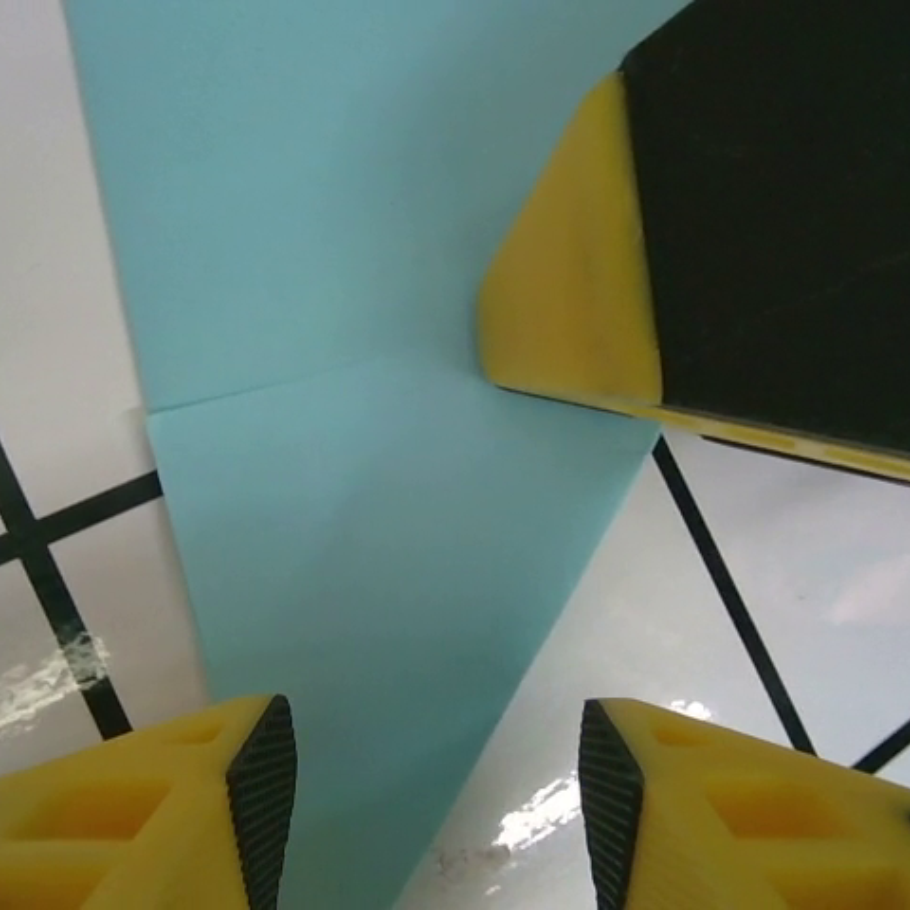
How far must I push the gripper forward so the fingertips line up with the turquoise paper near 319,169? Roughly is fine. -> About 3 inches along the axis.
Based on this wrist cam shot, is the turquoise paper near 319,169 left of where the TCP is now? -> yes
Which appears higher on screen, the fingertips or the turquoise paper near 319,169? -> In the image, the turquoise paper near 319,169 appears higher than the fingertips.
